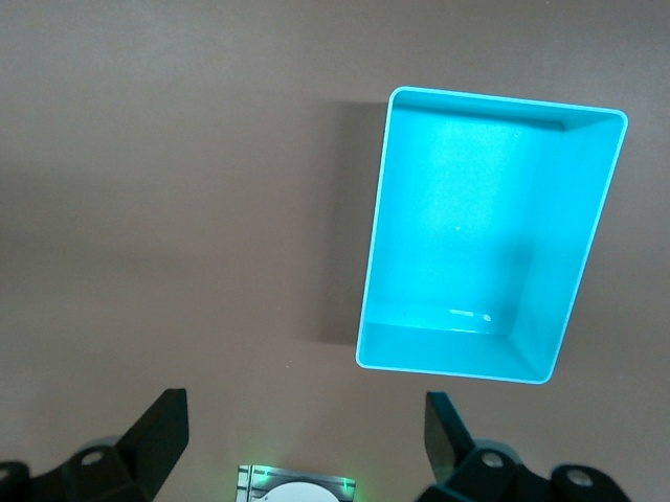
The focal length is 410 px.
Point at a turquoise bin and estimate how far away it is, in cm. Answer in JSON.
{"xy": [494, 183], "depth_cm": 52.2}
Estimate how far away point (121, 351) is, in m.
0.609
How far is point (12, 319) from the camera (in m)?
0.595
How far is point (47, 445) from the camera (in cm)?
66.4
